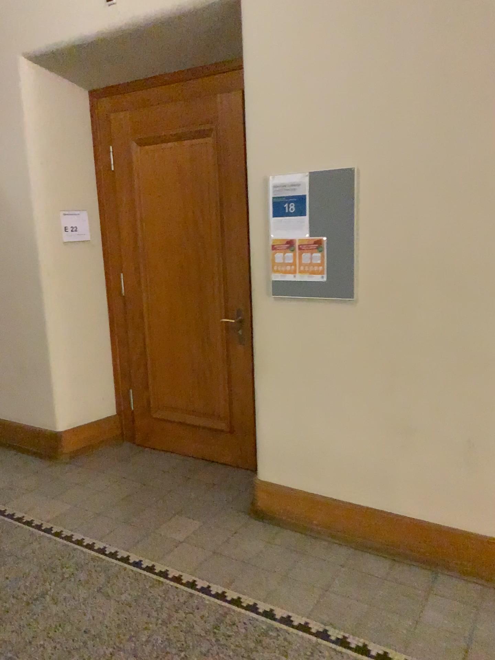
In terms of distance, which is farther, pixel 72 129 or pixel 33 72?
pixel 72 129

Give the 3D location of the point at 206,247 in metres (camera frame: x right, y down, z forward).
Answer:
(-0.26, -0.48, 3.50)

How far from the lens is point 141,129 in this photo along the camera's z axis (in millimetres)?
3598

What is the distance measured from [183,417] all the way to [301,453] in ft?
4.08

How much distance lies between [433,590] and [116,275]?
2.78m

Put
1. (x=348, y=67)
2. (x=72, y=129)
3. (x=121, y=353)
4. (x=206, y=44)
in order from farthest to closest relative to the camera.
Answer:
(x=121, y=353) > (x=72, y=129) > (x=206, y=44) > (x=348, y=67)

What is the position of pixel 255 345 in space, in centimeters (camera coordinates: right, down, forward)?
(5, 12, 286)

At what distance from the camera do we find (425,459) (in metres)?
2.50

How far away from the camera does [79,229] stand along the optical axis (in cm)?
384

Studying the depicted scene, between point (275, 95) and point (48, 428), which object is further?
point (48, 428)

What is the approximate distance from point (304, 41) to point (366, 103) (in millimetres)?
419

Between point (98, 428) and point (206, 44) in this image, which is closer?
point (206, 44)

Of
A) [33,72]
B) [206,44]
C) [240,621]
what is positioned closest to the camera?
[240,621]

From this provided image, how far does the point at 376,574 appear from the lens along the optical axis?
247cm

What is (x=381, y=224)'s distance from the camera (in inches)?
95.2

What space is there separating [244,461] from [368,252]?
5.84 ft

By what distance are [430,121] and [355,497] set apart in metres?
1.77

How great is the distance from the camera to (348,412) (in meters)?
2.66

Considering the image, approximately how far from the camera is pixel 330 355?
2658 millimetres

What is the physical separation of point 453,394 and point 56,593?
1957 millimetres

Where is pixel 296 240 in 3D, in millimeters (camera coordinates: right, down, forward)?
(240, -398, 2623)

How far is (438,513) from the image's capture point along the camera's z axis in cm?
251

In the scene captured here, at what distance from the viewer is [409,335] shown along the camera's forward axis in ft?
7.99
